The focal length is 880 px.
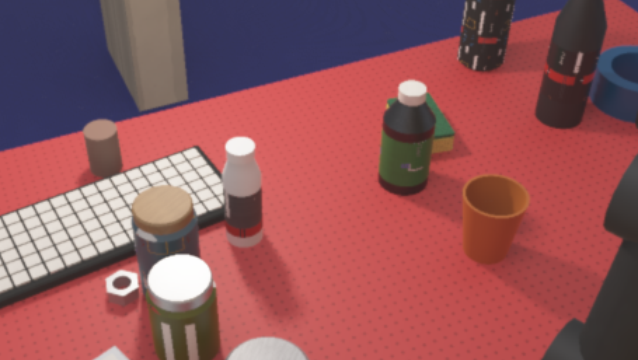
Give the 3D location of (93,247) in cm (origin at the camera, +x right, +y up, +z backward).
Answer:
(-24.7, -7.4, -95.2)

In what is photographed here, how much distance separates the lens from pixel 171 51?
7.410 ft

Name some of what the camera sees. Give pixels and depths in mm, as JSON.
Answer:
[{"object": "jar", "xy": [488, 13], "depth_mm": 1186}, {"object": "cup", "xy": [488, 230], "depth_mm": 929}, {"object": "bottle", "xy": [575, 45], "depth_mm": 1076}]

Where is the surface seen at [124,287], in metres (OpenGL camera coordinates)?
(-0.209, -0.115, -0.931)

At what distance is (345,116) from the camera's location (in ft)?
3.832

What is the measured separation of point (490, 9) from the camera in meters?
1.181

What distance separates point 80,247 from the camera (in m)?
0.952

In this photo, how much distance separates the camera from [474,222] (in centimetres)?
93.2

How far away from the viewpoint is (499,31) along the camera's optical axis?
3.957ft

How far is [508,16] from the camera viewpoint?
119.7cm

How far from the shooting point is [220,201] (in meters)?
1.015
